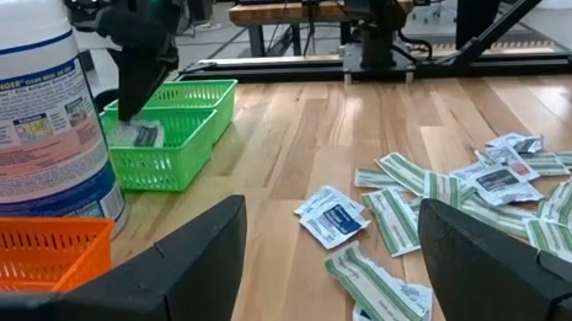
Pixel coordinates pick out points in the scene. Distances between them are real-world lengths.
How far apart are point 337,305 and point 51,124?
9.87 inches

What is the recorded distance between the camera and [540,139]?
1.519ft

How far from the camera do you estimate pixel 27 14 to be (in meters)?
0.278

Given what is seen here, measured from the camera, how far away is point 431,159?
18.03 inches

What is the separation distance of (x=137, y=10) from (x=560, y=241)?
1.476 feet

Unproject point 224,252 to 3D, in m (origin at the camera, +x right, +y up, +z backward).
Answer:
(-0.013, -0.019, -0.084)

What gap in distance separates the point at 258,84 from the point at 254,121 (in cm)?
18.8

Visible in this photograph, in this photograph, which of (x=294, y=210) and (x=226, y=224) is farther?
(x=294, y=210)

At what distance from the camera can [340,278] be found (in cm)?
30.5

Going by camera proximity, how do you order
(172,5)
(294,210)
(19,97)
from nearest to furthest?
(19,97), (294,210), (172,5)

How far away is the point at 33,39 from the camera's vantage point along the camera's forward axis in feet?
0.928

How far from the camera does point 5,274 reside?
1.115 feet

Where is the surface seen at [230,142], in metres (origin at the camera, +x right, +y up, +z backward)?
(-0.075, 0.025, -0.547)

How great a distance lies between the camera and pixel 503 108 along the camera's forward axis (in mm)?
571

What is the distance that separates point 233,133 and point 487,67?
480 millimetres

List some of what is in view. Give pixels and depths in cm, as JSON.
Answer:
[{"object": "tall white tub", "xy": [6, 99], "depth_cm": 28.3}]

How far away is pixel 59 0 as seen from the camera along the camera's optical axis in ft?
1.022

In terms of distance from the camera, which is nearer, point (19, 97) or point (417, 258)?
point (19, 97)
